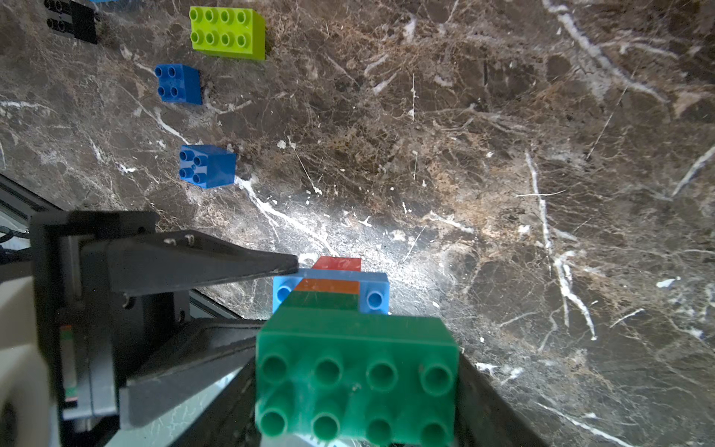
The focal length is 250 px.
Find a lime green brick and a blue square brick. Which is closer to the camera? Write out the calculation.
Lime green brick: at (227, 30), depth ~ 22.1 cm
Blue square brick: at (180, 86), depth ~ 24.6 cm
Compare the depths: 22.1 < 24.6
Closer to the camera: lime green brick
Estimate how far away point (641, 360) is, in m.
0.223
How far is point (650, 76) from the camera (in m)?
0.175
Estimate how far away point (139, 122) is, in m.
0.293
